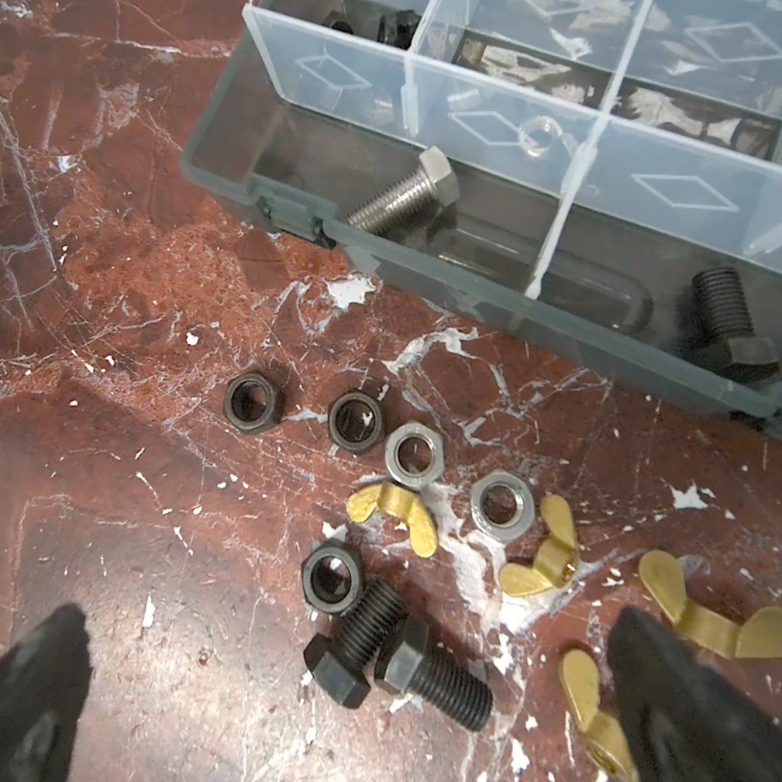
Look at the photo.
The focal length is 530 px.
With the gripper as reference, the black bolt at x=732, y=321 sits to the right.
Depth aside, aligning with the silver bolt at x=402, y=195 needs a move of 29 mm to the right and 35 mm up.
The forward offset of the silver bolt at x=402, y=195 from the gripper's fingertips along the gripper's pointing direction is 168 mm.
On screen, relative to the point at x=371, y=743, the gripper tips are higher.
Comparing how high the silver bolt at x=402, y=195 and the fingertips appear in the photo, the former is higher.
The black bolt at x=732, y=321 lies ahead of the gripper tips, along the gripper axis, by 113 mm.
